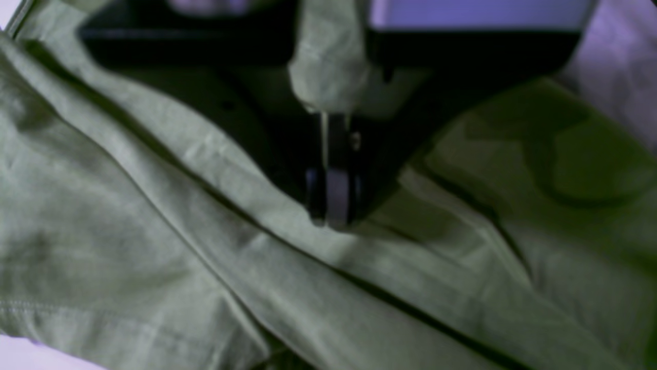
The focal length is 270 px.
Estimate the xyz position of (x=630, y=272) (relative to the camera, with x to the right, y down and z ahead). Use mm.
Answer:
(134, 38, 119)

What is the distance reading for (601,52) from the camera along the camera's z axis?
13.4 cm

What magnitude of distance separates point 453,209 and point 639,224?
0.081 meters

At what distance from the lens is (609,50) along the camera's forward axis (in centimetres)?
13.5

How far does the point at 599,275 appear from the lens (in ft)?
0.395

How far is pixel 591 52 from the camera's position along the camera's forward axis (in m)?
0.134

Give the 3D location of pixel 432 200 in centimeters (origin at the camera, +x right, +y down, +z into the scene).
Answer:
(5.1, 0.7, 13.5)

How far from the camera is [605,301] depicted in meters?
0.118

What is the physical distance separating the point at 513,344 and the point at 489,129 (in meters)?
0.097

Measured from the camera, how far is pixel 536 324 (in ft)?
0.394

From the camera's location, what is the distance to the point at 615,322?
115mm

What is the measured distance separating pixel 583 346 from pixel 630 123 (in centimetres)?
10.3

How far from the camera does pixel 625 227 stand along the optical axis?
0.122 meters

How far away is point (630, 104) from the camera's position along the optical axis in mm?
128

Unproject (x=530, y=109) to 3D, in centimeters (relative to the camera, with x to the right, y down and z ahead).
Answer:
(9.8, -3.7, 13.5)
